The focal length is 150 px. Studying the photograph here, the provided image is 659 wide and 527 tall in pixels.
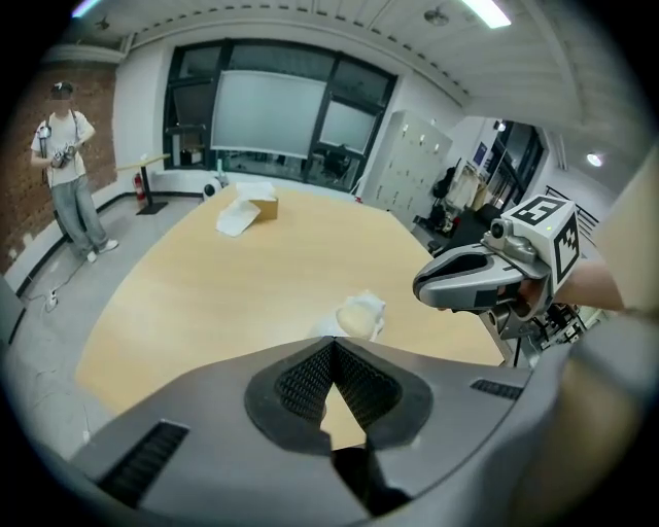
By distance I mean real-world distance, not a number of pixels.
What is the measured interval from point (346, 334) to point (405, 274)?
1.151ft

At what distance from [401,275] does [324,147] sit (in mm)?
2501

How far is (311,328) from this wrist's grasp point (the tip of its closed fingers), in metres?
0.161

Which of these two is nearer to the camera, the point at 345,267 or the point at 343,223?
the point at 345,267

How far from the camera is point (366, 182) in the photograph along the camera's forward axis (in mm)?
2211

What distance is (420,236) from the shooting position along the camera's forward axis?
8.797 feet

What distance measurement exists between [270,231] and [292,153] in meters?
2.339

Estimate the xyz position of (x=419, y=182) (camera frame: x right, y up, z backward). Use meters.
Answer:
(1.275, 1.154, -1.929)

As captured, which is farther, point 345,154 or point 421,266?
point 345,154

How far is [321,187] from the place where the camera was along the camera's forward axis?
252.0 cm

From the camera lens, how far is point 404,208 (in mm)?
2181

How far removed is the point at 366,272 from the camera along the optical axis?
1.361 ft

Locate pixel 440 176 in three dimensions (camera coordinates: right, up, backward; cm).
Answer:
(191.8, 151.6, -220.5)

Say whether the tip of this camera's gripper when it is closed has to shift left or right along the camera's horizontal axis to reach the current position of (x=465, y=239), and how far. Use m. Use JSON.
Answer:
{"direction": "right", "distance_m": 1.119}

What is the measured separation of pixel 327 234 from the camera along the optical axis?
0.519 m

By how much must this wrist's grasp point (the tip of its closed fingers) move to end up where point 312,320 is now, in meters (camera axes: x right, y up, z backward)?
(-0.042, -0.052, -0.156)

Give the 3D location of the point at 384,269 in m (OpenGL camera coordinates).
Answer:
(0.159, -0.022, -0.452)

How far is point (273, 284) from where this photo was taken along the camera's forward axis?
0.988ft

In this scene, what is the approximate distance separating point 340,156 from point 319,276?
2614mm

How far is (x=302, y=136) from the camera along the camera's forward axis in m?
1.934

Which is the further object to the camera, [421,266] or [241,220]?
[421,266]

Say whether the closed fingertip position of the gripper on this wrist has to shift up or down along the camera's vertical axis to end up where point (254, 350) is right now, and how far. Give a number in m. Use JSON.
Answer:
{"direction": "down", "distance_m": 0.079}

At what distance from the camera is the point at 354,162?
7.742ft

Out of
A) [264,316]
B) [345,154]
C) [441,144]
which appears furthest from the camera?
[345,154]

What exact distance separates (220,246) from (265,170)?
257.6cm

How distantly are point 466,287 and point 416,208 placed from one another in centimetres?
259.3

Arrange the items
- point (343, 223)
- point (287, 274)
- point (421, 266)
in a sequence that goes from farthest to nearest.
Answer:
point (343, 223), point (421, 266), point (287, 274)
